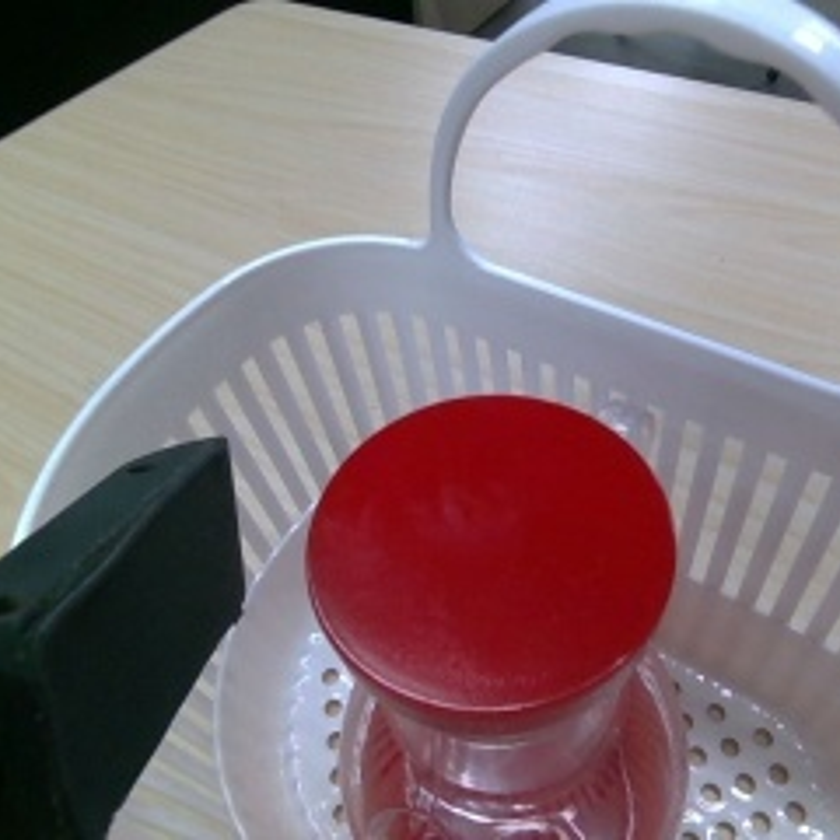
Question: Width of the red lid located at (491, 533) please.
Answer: approx. 0.041 m

